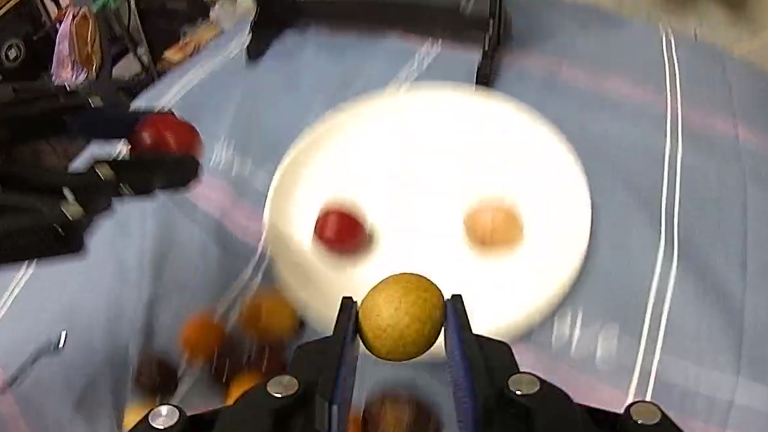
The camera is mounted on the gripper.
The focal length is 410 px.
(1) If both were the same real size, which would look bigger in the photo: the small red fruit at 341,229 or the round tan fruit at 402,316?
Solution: the round tan fruit
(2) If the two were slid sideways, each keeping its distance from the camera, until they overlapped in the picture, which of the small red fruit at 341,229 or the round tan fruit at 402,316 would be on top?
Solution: the round tan fruit
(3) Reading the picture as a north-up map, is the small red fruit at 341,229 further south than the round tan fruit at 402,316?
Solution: no
